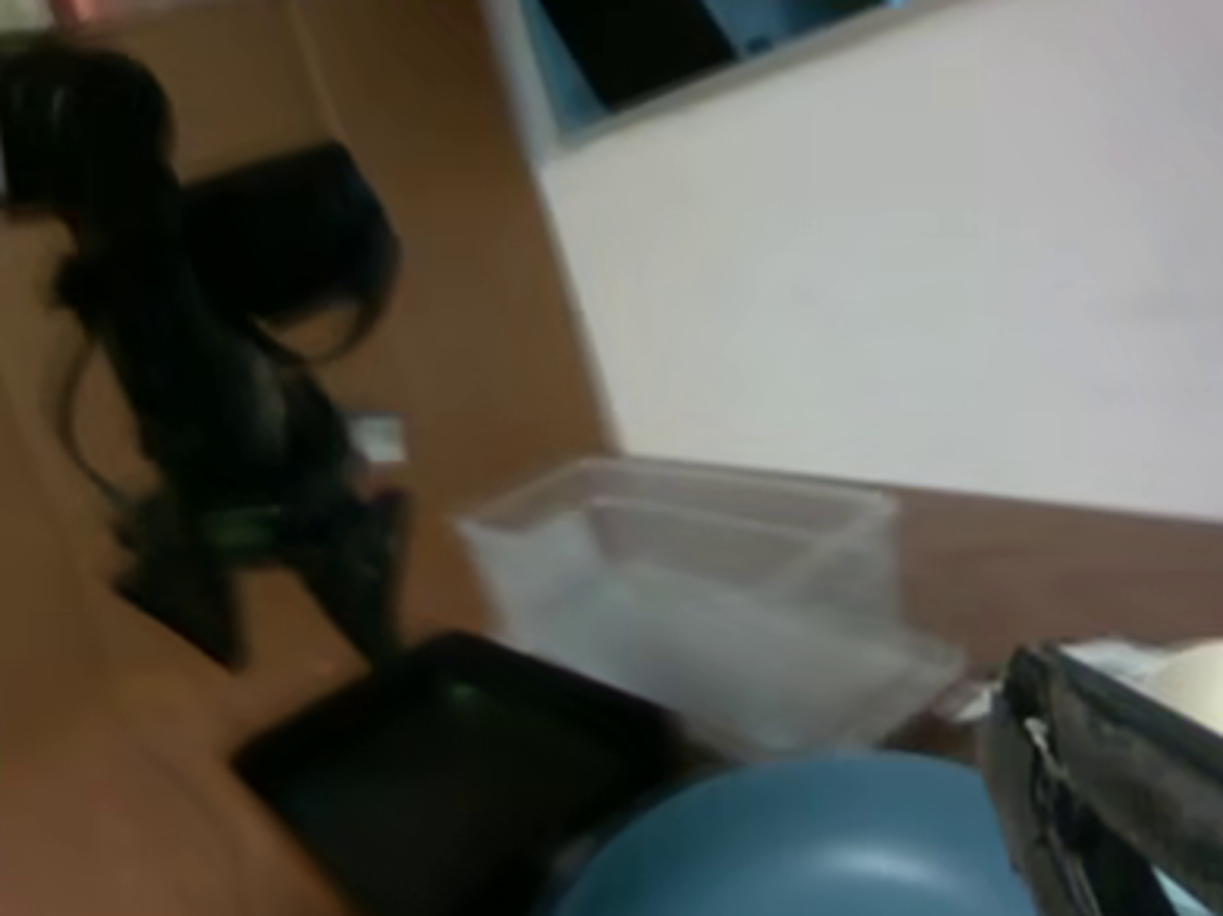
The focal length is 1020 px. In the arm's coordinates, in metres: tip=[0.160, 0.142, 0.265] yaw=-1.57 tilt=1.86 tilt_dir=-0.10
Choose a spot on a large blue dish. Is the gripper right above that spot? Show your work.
Large blue dish: at (826, 845)
Going straight down, the gripper lands: below the image
Gap right in the image ≈ 0.070 m
Gap up in the image ≈ 0.321 m
Image right, in the arm's axes = (cos(yaw), sin(yaw)) = (cos(-1.57), sin(-1.57)) = (0.001, -1.000)
Image up, in the arm's axes = (-sin(yaw), cos(yaw)) = (1.000, 0.001)
Move = gap right × image right + gap up × image up = 0.070 × (0.001, -1.000) + 0.321 × (1.000, 0.001) = (0.321, -0.070) m
Target = tip + move = (0.160, 0.142) + (0.321, -0.070) = (0.481, 0.072) m
Length of the move = √(0.321² + (-0.070)²) = 0.329 m
Lined up (within 0.02 m)? 0.329 ≥ 0.02, so no
